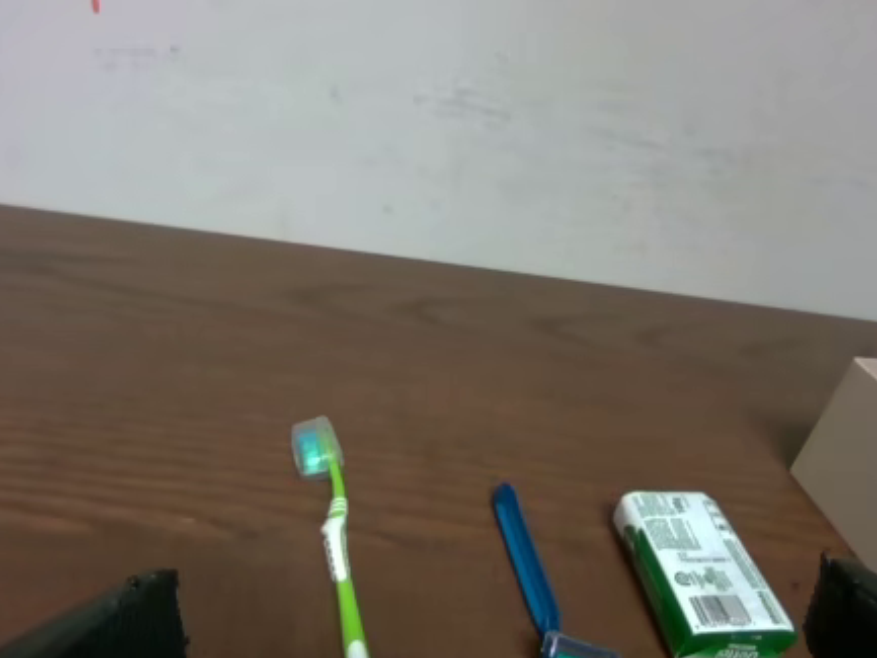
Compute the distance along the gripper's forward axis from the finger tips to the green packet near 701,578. In the pointing direction, the distance still to close between the jaws and the green packet near 701,578 is 6.2 inches.
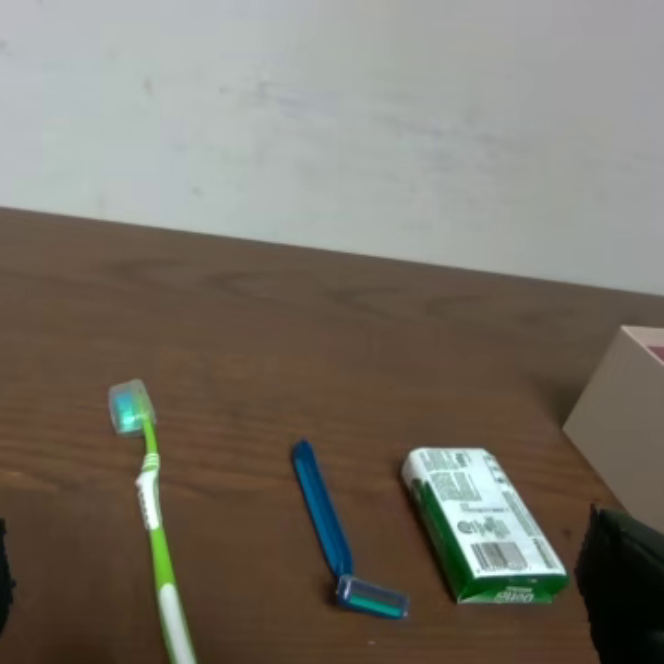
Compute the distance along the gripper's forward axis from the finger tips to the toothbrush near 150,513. In the pointing direction, the distance still to close between the jaws and the toothbrush near 150,513 is 6.0 inches.
